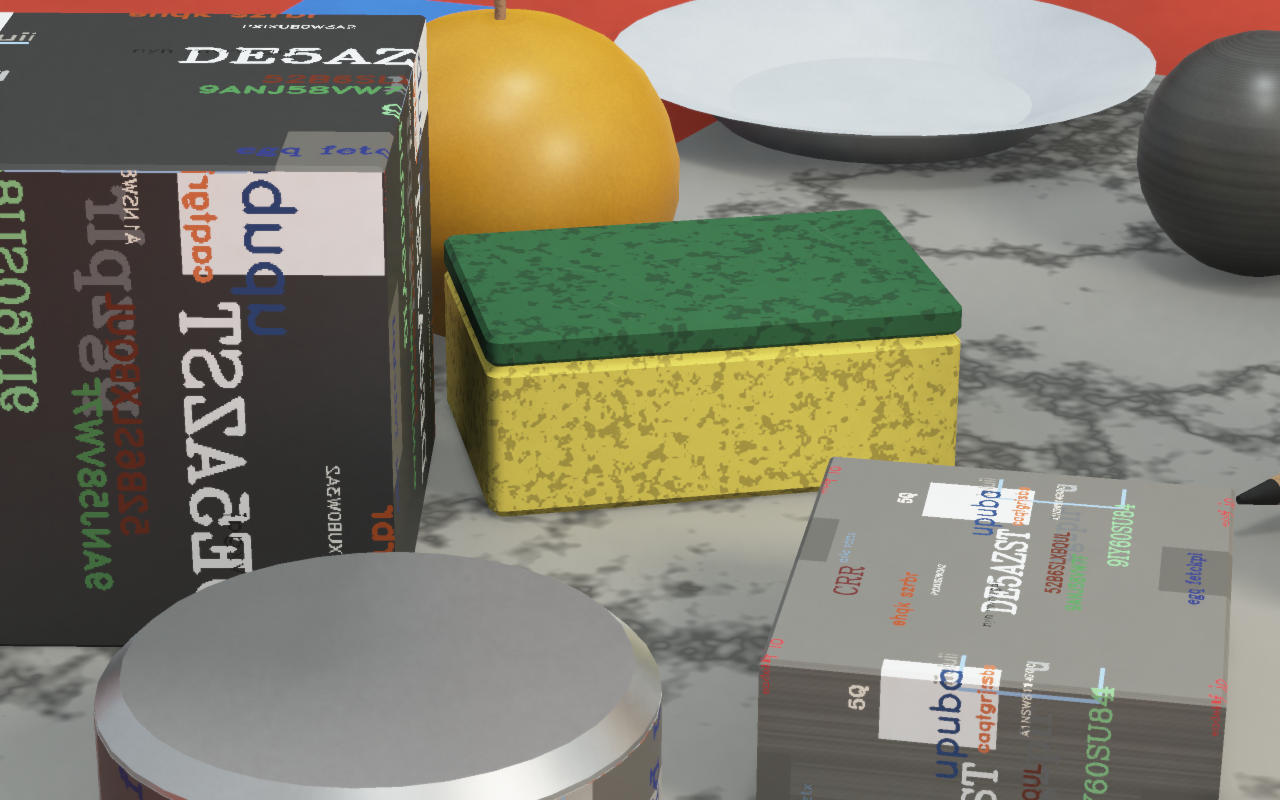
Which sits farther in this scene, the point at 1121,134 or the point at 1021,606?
the point at 1121,134

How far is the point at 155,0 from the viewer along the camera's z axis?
95.0 cm

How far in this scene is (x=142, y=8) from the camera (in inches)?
37.05

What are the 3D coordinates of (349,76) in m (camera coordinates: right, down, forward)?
(-0.052, -0.058, 0.561)

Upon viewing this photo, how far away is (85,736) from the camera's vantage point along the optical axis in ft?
1.70

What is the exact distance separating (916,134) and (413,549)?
0.24 m

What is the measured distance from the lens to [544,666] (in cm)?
46.5

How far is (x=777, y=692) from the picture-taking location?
0.48 metres

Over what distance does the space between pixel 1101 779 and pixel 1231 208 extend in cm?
25.1

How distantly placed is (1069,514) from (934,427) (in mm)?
81

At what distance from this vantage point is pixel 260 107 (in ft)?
1.78

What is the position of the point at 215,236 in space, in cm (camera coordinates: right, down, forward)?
(-7.1, -2.7, 51.7)

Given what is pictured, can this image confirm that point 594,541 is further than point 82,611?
Yes

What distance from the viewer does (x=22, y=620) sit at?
21.43 inches

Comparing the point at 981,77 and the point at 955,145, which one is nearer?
the point at 955,145

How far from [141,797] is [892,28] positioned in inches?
19.40

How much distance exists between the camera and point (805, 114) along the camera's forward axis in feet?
2.72
